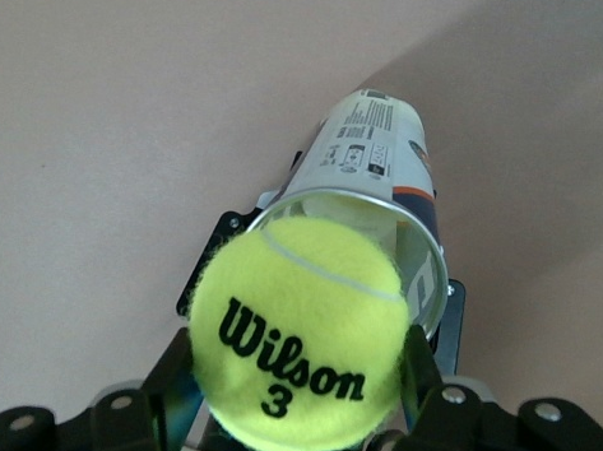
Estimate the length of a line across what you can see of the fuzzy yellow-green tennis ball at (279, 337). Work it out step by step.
Actual size ≈ 5.8 cm
Endpoints: (191, 337), (403, 337)
Size in pixels = 403 - 191 = 212 px
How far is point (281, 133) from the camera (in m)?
0.373
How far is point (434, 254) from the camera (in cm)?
18.5
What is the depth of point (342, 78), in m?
0.354
